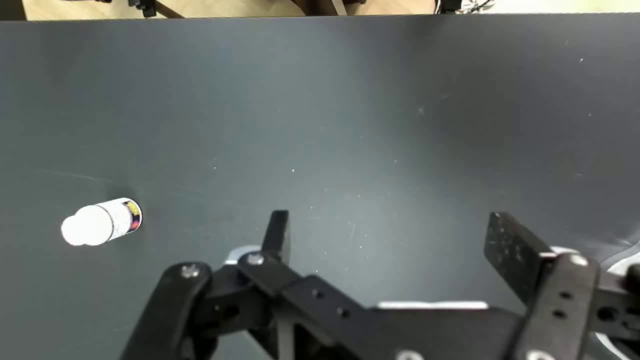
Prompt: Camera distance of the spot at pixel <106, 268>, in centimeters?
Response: Depth: 60.9 centimeters.

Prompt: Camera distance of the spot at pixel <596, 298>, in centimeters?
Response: Depth: 10.1 centimeters.

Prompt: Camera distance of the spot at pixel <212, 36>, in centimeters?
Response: Depth: 52.7 centimeters.

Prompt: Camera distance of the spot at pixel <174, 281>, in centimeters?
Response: Depth: 10.2 centimeters.

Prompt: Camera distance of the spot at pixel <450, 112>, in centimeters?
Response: Depth: 48.3 centimeters.

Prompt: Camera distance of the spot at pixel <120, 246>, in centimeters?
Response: Depth: 59.8 centimeters.

